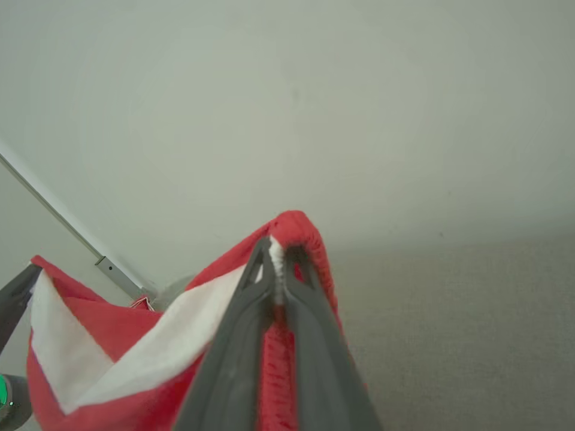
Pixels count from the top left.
Prompt: Tell me the distance from the camera to the spot at pixel (97, 58).
Response: 58.0 centimetres.

Prompt: Which is further into the scene, the spot at pixel (14, 130) or the spot at pixel (400, 188)?
Response: The spot at pixel (14, 130).

Prompt: Is it the case that the spot at pixel (165, 218) is closer to the camera than the spot at pixel (481, 126)? Reply YES or NO.
Response: NO.

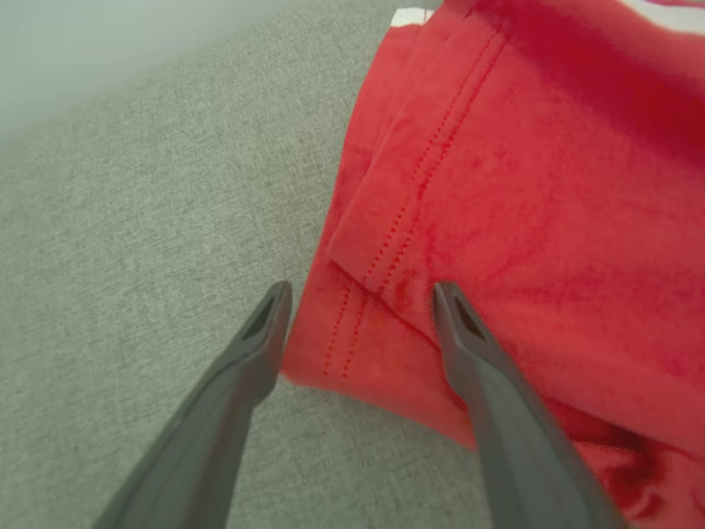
Prompt: Tell me the distance from the camera to the spot at pixel (101, 353).
Response: 11.2 centimetres.

Prompt: Which is further into the scene, the spot at pixel (490, 372) or the spot at pixel (12, 446)?
Response: The spot at pixel (12, 446).

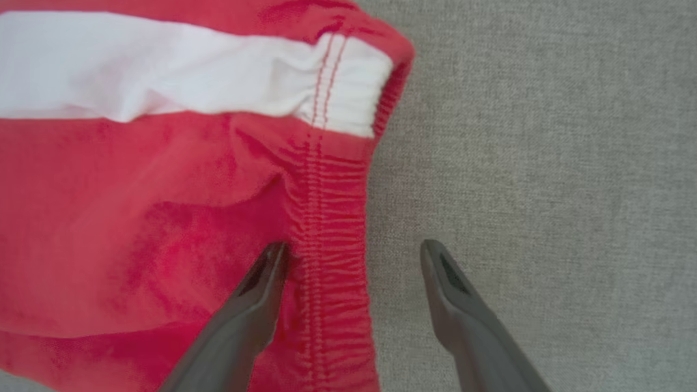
Prompt: Tell me the distance from the camera to the spot at pixel (147, 242).
Response: 11.5 centimetres.

Prompt: Which is further into the scene, the spot at pixel (456, 25) or the spot at pixel (498, 382)?
Response: The spot at pixel (456, 25).

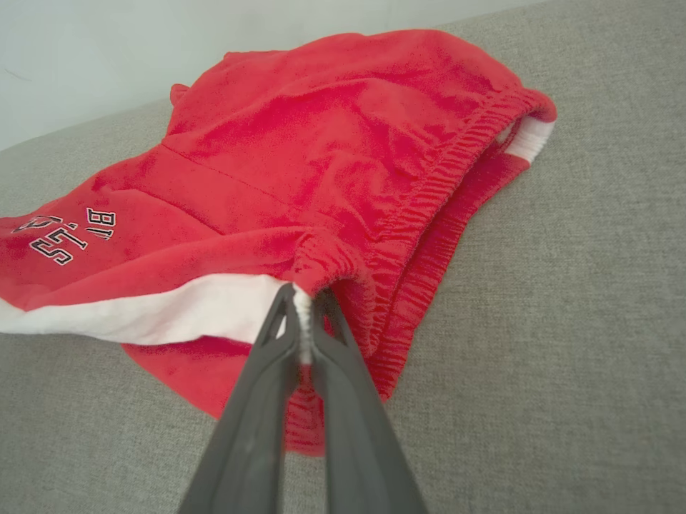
Prompt: Tell me the distance from the camera to the spot at pixel (75, 303).
Response: 15.3 centimetres.

Prompt: Which is further into the scene, the spot at pixel (584, 218) or the spot at pixel (121, 130)?
Response: The spot at pixel (121, 130).

